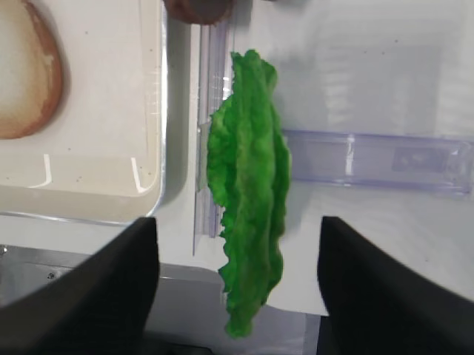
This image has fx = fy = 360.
Does the extended centerline of the gripper come within 4.4 cm of the lettuce? Write 1 for yes and 0 for no. -> 1
Along the viewing direction, how far away is the tray at pixel x=92, y=166? (Unit: centimeters) Reply in plain English. -> Roughly 24.7 cm.
Sideways distance, fingertips to the tray at pixel x=92, y=166? (Unit: centimeters) Reply in plain English. -> About 9.8 cm left.
how far till the fingertips are even with the lettuce
(Unit: centimeters) Reply in plain English. -> I'd say 2.7 cm.
